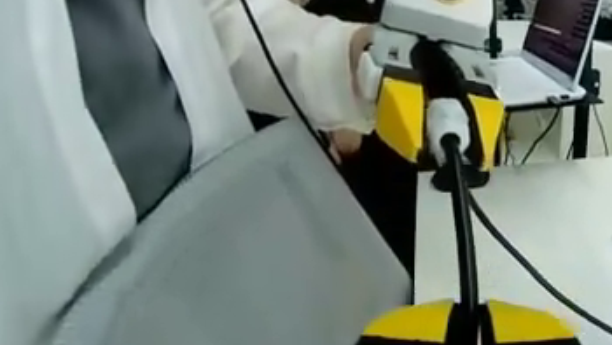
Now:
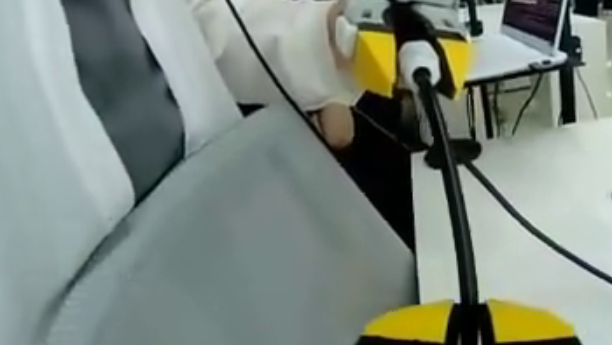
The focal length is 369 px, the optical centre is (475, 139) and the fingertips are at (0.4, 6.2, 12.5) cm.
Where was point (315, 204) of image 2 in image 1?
[321, 224]
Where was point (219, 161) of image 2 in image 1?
[227, 177]
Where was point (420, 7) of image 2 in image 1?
[450, 49]
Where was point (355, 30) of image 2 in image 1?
[381, 73]
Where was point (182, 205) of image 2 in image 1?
[187, 221]
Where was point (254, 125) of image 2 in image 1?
[265, 140]
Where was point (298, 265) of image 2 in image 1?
[299, 285]
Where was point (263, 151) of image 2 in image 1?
[273, 168]
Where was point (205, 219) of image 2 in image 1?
[209, 237]
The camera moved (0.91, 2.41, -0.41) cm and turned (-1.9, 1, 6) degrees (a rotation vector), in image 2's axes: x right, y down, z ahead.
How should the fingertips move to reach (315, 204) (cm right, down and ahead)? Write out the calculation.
Same point in image 1: (321, 224)
Lens distortion: too large to triangulate
Depth by eye ≈ 32.4 cm
Right of the camera ≈ -15.3 cm
Down from the camera ≈ 6.2 cm
Offset = (right, down, depth) − fingertips = (-15.3, 6.2, 32.4) − (0.4, 6.2, 12.5) = (-15.7, 0.0, 19.9) cm
Between the fingers? no
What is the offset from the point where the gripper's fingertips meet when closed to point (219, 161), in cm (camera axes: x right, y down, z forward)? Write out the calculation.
Same point in image 1: (227, 177)
Lens distortion: too large to triangulate
Depth by eye ≈ 23.3 cm
Right of the camera ≈ -19.7 cm
Down from the camera ≈ 1.8 cm
Offset = (right, down, depth) − fingertips = (-19.7, 1.8, 23.3) − (0.4, 6.2, 12.5) = (-20.1, -4.4, 10.8) cm
Between the fingers? no
